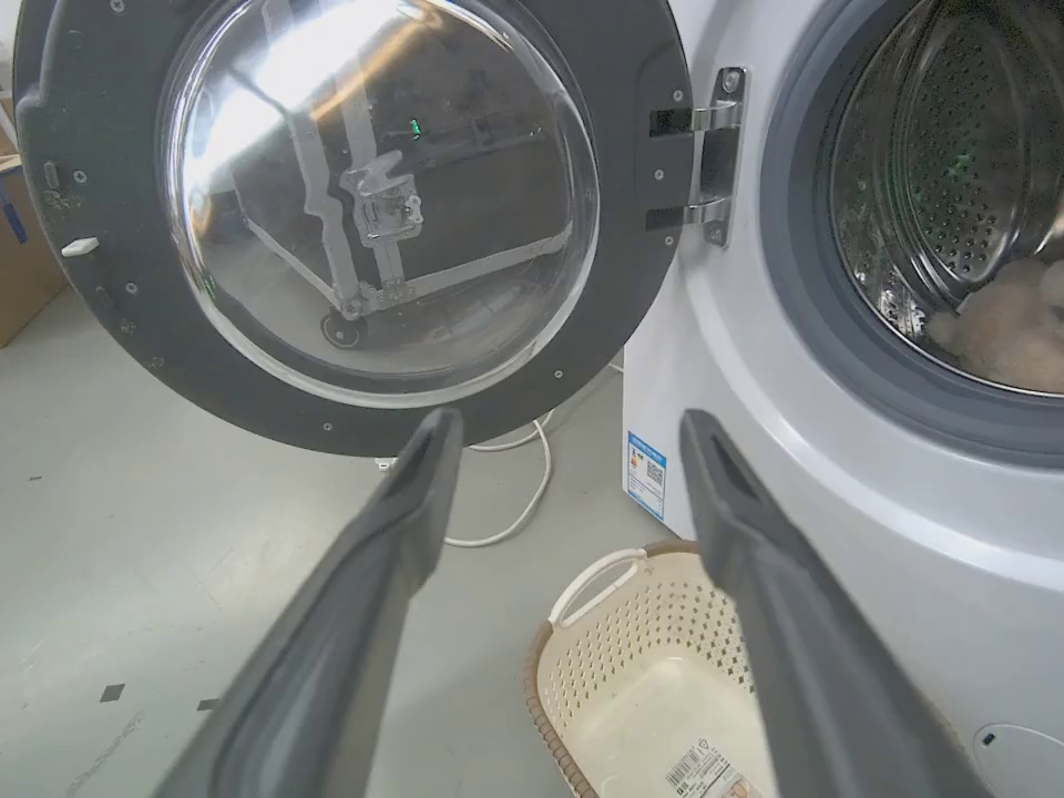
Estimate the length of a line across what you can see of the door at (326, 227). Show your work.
Real size ≈ 45.1 cm
Edges: (44, 227), (677, 227)
Apparent size = 677 − 44 = 633 px
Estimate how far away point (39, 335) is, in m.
1.38
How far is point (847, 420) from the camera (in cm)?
44.8
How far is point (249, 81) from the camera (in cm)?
30.3
